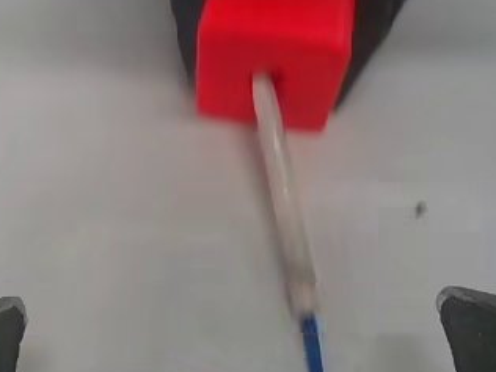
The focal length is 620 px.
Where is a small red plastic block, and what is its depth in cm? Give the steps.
Pixel: (280, 2)
Endpoints: (201, 19), (350, 39)
Size in pixels = sqrt((350 - 201)^2 + (39 - 19)^2) = 150 px
Real size ≈ 2.9 cm
Depth = focal length * real size / size in pixels = 620 * 2.9 / 150 = 12.0 cm
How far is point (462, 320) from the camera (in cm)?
9.4
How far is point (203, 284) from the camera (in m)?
0.13
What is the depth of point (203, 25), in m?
0.12
